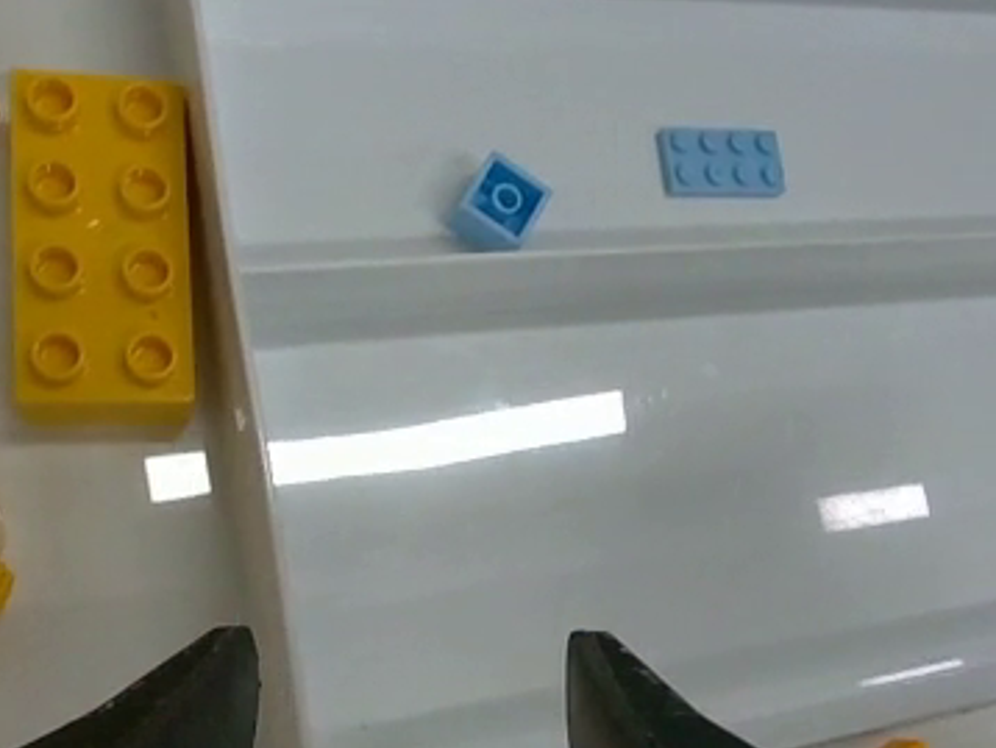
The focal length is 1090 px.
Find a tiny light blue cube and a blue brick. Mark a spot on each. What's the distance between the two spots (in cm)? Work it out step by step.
Tiny light blue cube: pixel (502, 201), depth ≈ 23.8 cm
Blue brick: pixel (705, 159), depth ≈ 26.0 cm
Offset in the image plane ≈ 5.2 cm
Depth offset = 26.0 − 23.8 = 2.2 cm
Total distance = √(offset in the image plane² + depth offset²) = √(5.2² + 2.2²) = 5.6 cm
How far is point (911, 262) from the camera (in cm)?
25.8
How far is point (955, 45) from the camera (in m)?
0.29
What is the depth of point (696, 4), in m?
0.27
